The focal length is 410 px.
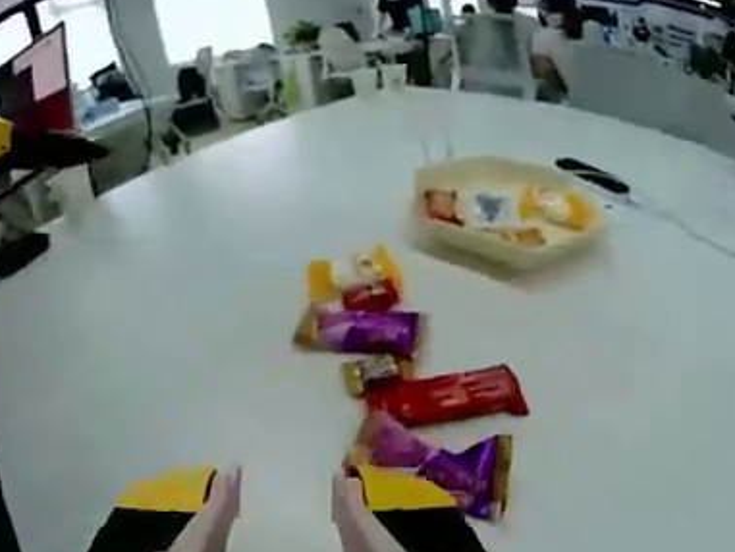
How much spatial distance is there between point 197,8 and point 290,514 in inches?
220.31

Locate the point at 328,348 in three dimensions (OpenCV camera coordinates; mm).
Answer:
(-25, 49, 273)

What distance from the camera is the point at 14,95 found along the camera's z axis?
587 mm

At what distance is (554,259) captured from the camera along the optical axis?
0.345 m

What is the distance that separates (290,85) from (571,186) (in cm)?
397.7

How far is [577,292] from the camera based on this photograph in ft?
1.017

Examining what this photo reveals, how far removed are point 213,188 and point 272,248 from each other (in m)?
0.235

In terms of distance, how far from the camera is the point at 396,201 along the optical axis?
465 millimetres

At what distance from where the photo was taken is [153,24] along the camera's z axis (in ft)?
12.216

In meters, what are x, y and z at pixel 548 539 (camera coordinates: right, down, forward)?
(0.096, 0.125, 0.156)

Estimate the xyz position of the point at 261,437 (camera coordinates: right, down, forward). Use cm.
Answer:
(-5.8, 9.4, 21.7)

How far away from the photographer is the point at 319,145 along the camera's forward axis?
2.247ft

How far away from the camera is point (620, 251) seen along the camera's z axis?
1.162 feet

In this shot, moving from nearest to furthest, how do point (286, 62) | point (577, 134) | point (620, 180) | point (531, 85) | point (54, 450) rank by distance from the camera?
point (54, 450)
point (620, 180)
point (577, 134)
point (531, 85)
point (286, 62)

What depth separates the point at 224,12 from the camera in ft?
14.193

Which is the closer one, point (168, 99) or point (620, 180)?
point (620, 180)

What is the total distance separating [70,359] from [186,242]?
0.643 ft

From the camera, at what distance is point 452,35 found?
1.926 metres

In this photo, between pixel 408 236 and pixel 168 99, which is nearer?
pixel 408 236

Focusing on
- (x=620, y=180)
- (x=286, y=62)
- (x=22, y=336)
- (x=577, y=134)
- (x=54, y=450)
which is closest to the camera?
(x=54, y=450)

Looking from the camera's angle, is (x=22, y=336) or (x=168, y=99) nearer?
(x=22, y=336)

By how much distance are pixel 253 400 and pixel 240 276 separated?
0.147 m

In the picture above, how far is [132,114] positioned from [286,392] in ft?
7.143
